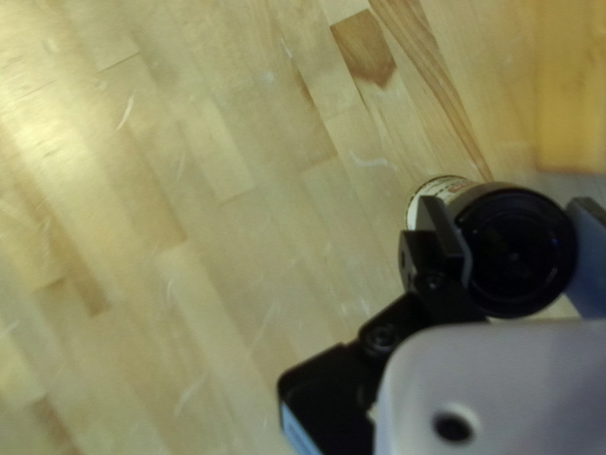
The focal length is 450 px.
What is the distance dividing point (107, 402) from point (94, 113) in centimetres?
19.5

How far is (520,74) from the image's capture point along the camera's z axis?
0.882 ft

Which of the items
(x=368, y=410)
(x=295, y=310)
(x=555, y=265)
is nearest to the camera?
(x=368, y=410)

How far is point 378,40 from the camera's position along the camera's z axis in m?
0.271

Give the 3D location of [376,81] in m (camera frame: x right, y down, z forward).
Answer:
(0.046, -0.091, 0.275)

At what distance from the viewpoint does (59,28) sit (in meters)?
0.280

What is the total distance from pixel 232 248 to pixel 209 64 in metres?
0.117

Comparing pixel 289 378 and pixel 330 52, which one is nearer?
pixel 289 378

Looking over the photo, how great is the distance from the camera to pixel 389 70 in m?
0.273

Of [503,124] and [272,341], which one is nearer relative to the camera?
[503,124]

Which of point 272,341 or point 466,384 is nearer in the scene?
point 466,384

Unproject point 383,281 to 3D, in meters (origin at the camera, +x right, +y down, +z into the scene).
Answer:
(0.054, 0.036, 0.295)

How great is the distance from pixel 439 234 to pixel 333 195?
16.4cm

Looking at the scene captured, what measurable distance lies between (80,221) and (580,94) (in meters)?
0.306

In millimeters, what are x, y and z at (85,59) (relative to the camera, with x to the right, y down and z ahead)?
(-134, -104, 282)

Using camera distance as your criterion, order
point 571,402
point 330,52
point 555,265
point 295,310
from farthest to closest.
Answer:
1. point 295,310
2. point 330,52
3. point 555,265
4. point 571,402

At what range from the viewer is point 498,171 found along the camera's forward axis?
0.279 m

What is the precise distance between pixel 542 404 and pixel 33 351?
33.7 centimetres

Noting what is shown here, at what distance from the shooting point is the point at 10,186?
0.297 metres

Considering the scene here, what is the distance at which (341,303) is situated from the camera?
0.980 feet

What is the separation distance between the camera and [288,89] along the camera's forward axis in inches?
10.96

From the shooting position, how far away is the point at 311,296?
299 millimetres

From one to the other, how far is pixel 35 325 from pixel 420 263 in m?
0.289
